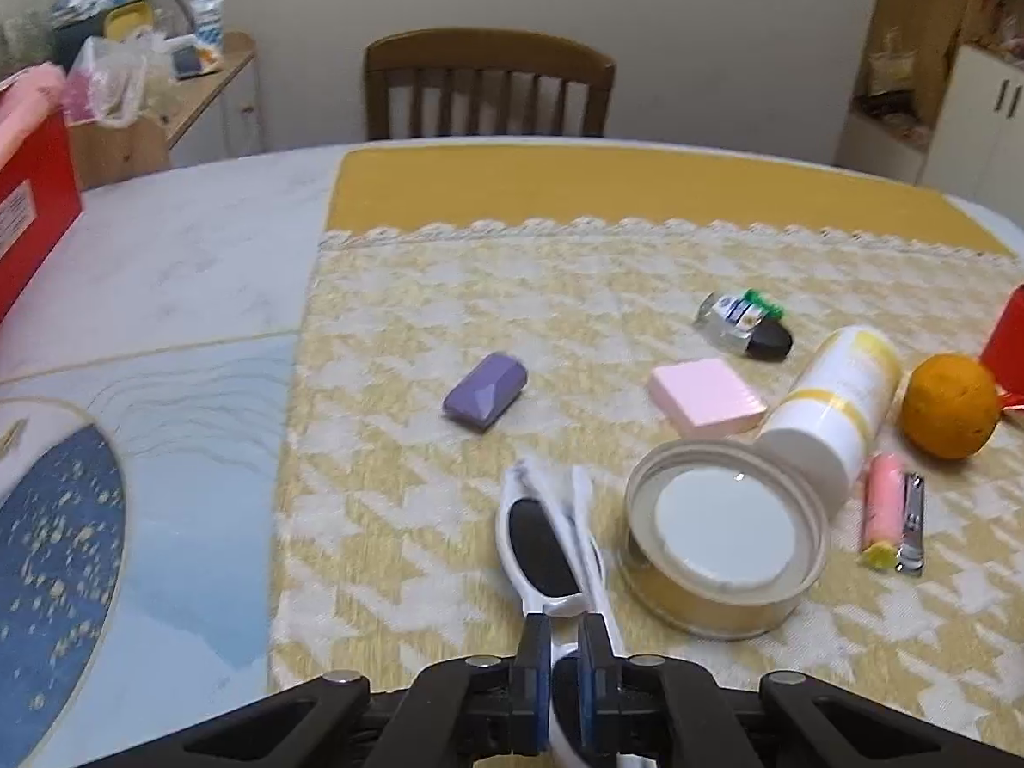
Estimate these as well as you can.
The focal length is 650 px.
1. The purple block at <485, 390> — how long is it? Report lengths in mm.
41 millimetres
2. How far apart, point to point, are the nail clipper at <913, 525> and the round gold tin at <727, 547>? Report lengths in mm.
104 millimetres
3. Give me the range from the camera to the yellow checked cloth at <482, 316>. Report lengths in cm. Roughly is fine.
33 centimetres
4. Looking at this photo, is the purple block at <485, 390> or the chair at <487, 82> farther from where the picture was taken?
the chair
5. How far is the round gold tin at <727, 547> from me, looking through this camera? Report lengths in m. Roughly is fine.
0.22 metres
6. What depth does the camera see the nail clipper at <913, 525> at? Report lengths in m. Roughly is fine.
0.25 metres
